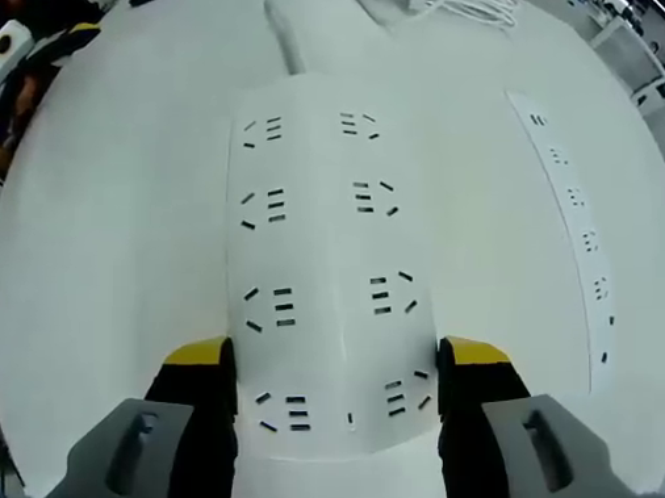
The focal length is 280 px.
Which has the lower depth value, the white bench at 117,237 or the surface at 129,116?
the white bench at 117,237
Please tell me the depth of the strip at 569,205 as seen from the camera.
roughly 169 millimeters
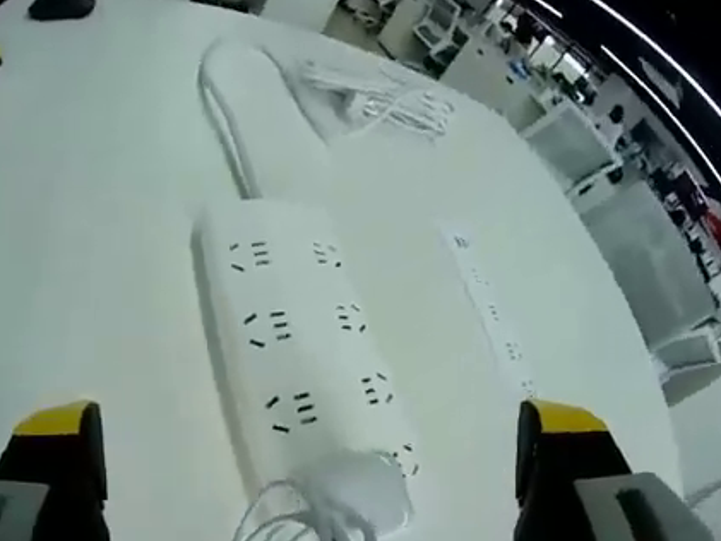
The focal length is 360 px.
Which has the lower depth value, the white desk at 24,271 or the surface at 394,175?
the white desk at 24,271
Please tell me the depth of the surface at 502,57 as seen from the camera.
roughly 2265 millimeters
